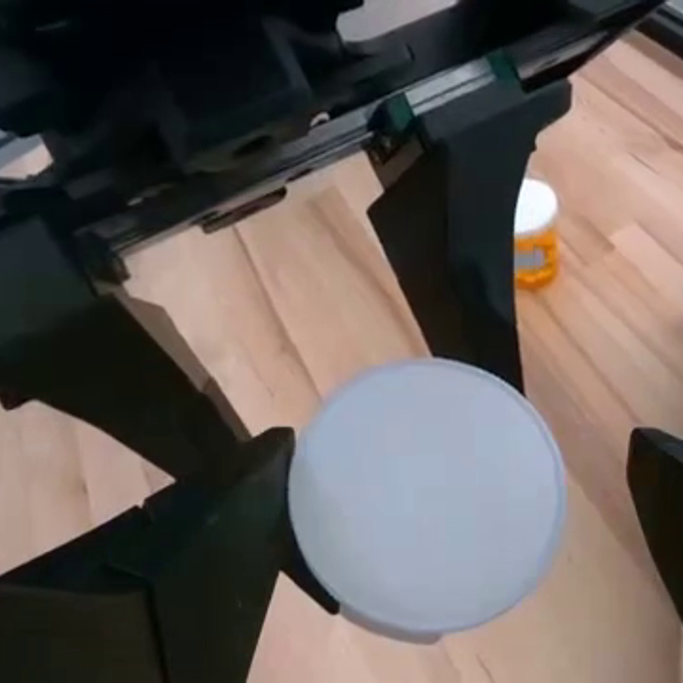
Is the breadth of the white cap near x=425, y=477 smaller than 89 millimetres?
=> Yes.
